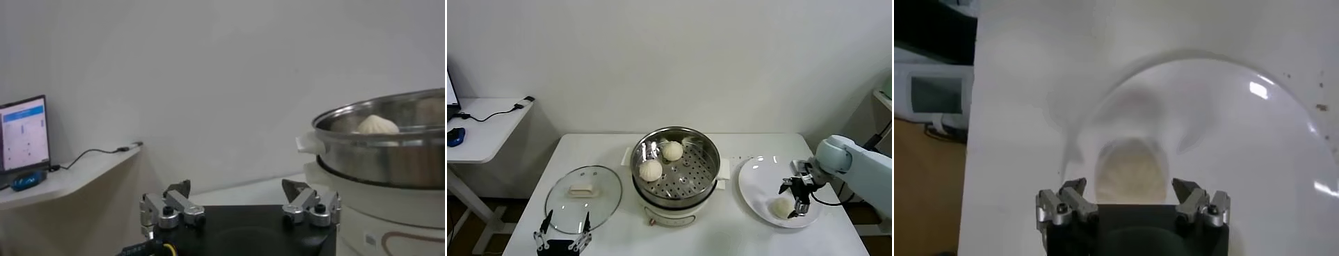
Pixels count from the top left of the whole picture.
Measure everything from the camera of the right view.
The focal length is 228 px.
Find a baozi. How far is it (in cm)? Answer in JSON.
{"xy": [1129, 174], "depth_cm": 27.5}
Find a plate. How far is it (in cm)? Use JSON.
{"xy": [1242, 140], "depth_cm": 28.1}
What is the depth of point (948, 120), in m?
0.776
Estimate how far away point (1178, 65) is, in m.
0.264
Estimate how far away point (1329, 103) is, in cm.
29.4
